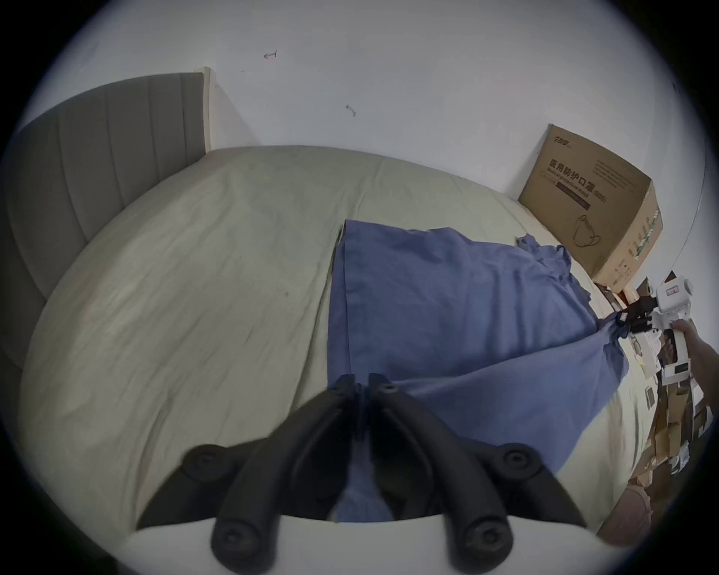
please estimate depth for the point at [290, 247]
253 mm
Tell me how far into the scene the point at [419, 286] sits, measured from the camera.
241 mm
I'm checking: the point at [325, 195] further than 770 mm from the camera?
nope
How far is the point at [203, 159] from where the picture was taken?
528 mm
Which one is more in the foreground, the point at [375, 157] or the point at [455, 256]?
the point at [455, 256]
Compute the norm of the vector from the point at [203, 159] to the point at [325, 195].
589 mm
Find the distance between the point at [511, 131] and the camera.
617 mm
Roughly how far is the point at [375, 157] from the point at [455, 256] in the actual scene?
607 mm
